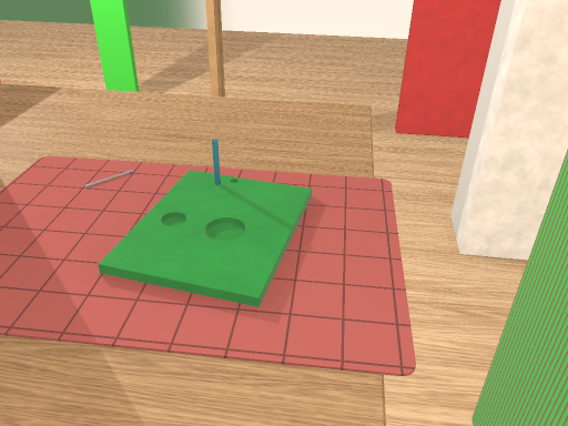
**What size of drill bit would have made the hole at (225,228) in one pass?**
4.2 cm

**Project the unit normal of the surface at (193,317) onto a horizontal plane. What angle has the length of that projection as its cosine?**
90 degrees

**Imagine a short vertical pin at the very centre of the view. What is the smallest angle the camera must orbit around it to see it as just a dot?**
57 degrees

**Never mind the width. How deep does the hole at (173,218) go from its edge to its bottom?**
0.6 cm

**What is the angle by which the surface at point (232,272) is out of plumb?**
90 degrees

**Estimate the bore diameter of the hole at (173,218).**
2.7 cm

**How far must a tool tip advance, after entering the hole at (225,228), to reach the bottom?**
0.7 cm

